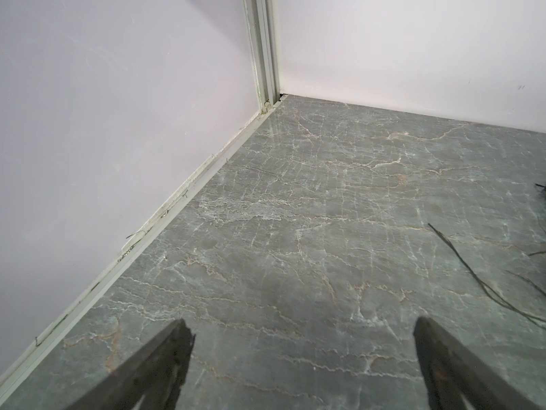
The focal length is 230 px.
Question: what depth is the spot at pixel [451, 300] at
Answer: approximately 16.6 centimetres

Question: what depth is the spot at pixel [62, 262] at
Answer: approximately 24.6 centimetres

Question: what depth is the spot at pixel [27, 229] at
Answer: approximately 22.0 centimetres

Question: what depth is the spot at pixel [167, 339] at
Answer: approximately 8.6 centimetres

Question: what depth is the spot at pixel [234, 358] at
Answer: approximately 16.7 centimetres

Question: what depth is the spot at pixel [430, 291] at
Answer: approximately 17.3 centimetres

